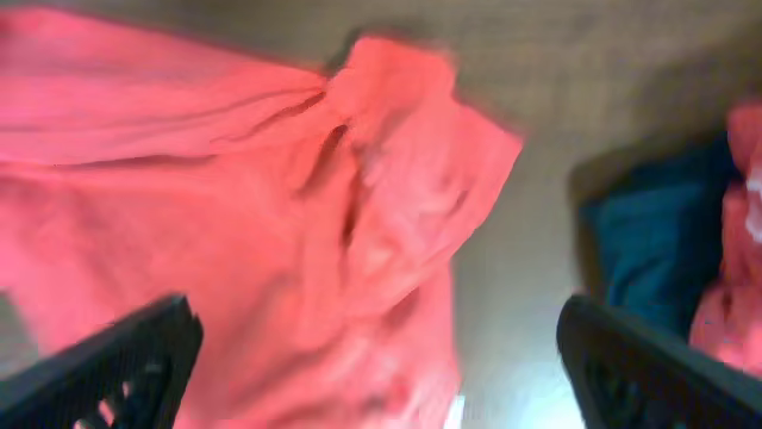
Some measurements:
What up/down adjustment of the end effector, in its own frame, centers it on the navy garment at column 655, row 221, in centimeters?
4.2 centimeters down.
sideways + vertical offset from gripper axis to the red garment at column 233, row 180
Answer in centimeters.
13.3 centimeters to the left, 4.9 centimeters down.
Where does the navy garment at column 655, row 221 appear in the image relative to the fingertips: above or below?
Above.
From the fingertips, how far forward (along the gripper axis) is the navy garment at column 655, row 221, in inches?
6.5 inches.
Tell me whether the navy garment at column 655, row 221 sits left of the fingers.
No.
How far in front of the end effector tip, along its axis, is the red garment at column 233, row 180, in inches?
10.3 inches.
